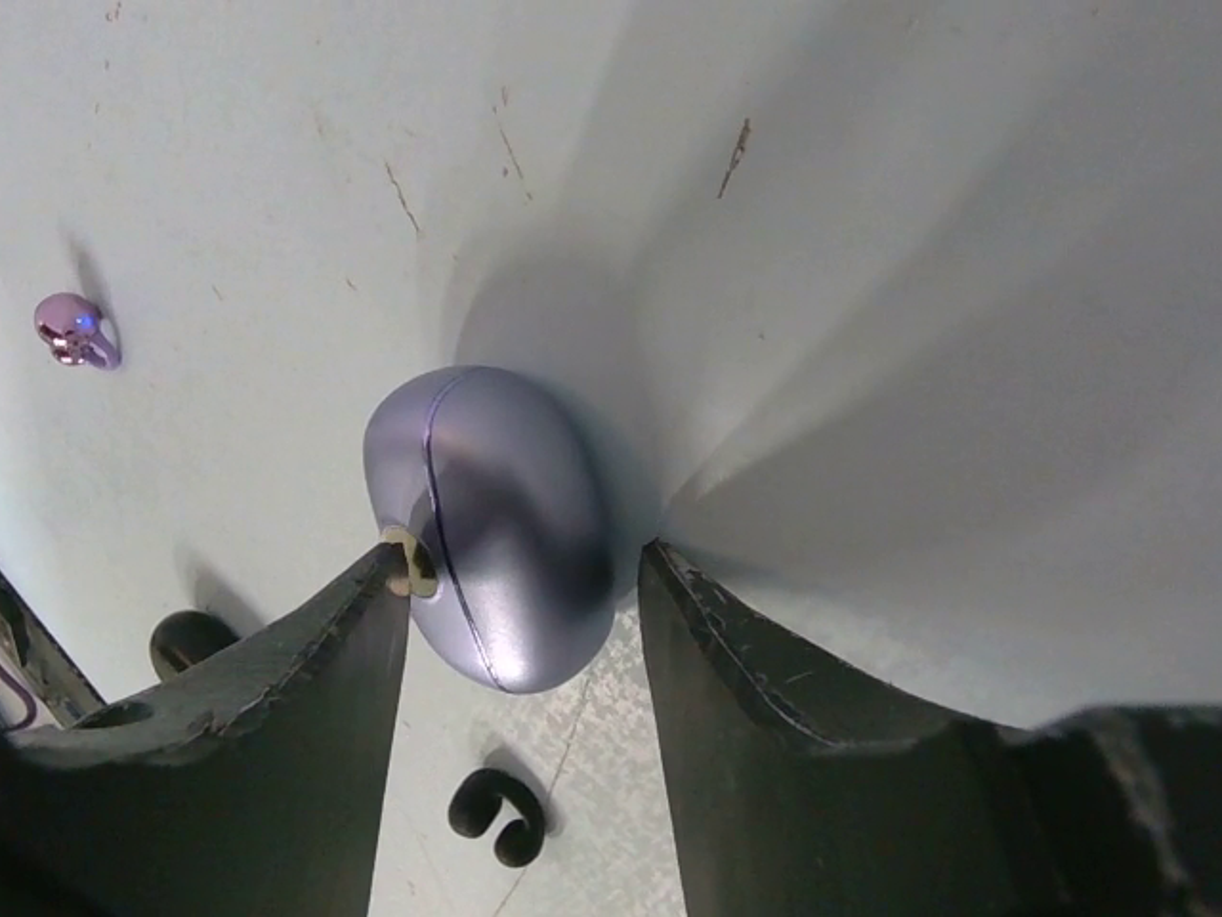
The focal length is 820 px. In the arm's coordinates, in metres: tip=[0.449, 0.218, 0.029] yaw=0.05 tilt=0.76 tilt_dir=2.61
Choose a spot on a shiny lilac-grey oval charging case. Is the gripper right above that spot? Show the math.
Shiny lilac-grey oval charging case: at (478, 469)
Going straight down, the gripper lands at: (525, 556)
Gap right in the image ≈ -0.003 m
Gap up in the image ≈ 0.020 m
Image right, in the arm's axes = (cos(yaw), sin(yaw)) = (cos(0.05), sin(0.05)) = (0.999, 0.050)
Image up, in the arm's axes = (-sin(yaw), cos(yaw)) = (-0.050, 0.999)
Move = gap right × image right + gap up × image up = -0.003 × (0.999, 0.050) + 0.020 × (-0.050, 0.999) = (-0.004, 0.020) m
New position = tip + move = (0.449, 0.218) + (-0.004, 0.020) = (0.445, 0.238) m
Distance to move = √((-0.004)² + 0.020²) = 0.02040 m
Lined up (within 0.02 m)? 0.02040 ≥ 0.02, so no
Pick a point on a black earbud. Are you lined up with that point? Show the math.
Black earbud: at (489, 788)
Going straight down, the gripper lands at: (525, 556)
Gap right in the image ≈ -0.024 m
Gap up in the image ≈ -0.092 m
Image right, in the arm's axes = (cos(yaw), sin(yaw)) = (cos(0.05), sin(0.05)) = (0.999, 0.050)
Image up, in the arm's axes = (-sin(yaw), cos(yaw)) = (-0.050, 0.999)
Move = gap right × image right + gap up × image up = -0.024 × (0.999, 0.050) + (-0.092) × (-0.050, 0.999) = (-0.019, -0.093) m
New position = tip + move = (0.449, 0.218) + (-0.019, -0.093) = (0.430, 0.125) m
Distance to move = √((-0.019)² + (-0.093)²) = 0.095 m
Lined up (within 0.02 m)? 0.095 ≥ 0.02, so no
